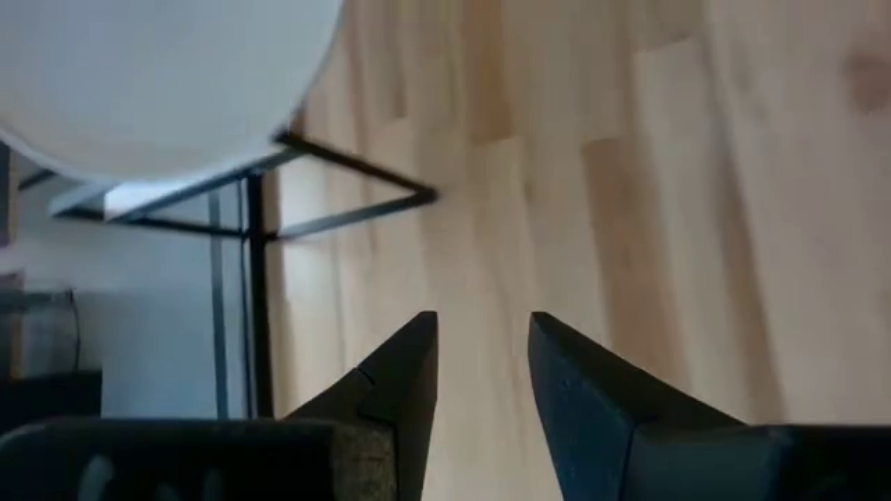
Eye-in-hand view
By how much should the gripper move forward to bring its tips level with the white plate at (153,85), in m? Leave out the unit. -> 0.110
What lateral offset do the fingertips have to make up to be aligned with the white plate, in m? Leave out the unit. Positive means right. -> -0.138
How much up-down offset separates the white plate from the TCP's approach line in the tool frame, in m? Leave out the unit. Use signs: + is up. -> +0.058
